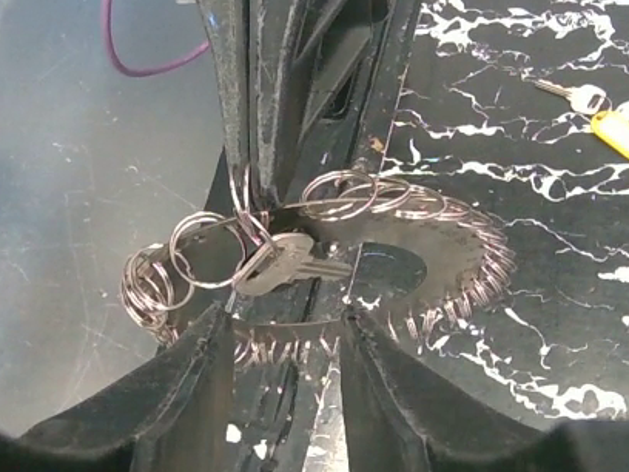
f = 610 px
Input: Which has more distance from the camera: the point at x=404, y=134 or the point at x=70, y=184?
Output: the point at x=70, y=184
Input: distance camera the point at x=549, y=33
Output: 0.504 m
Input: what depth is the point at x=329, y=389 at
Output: 0.464 m
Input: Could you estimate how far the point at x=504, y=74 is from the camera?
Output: 0.504 m
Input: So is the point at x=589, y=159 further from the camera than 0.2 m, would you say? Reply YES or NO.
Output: YES
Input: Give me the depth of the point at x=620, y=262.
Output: 0.433 m
